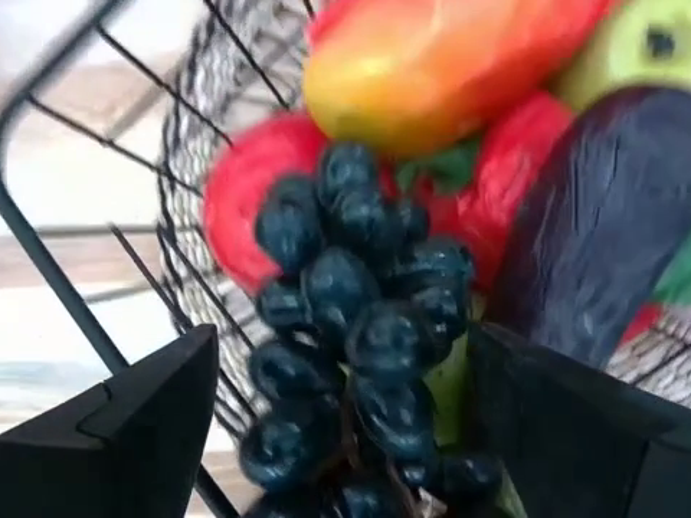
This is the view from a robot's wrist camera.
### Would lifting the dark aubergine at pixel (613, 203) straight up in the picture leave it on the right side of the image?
yes

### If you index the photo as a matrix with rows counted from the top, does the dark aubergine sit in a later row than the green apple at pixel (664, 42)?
yes

